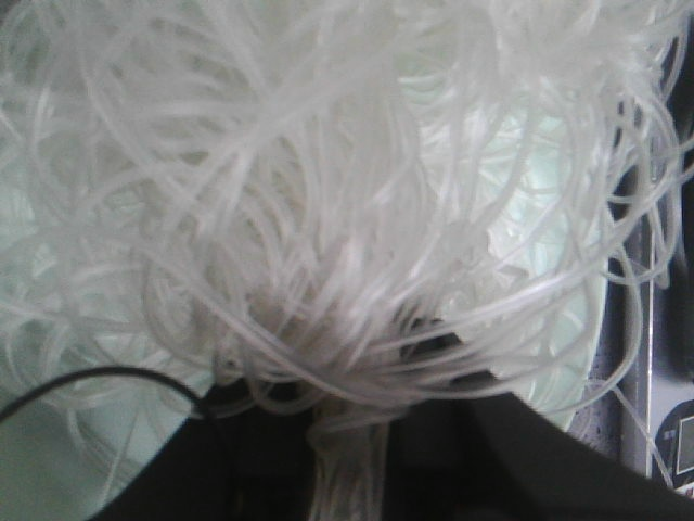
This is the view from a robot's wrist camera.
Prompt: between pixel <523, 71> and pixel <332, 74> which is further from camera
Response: Pixel <523, 71> is the more distant one.

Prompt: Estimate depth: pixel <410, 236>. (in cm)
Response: Close to 10.2 cm.

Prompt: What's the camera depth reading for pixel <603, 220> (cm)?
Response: Depth: 16.0 cm.

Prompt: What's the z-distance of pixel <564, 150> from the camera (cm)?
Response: 14.2 cm from the camera.

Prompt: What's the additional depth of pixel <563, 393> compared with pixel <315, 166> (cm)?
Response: 6.8 cm, approximately.

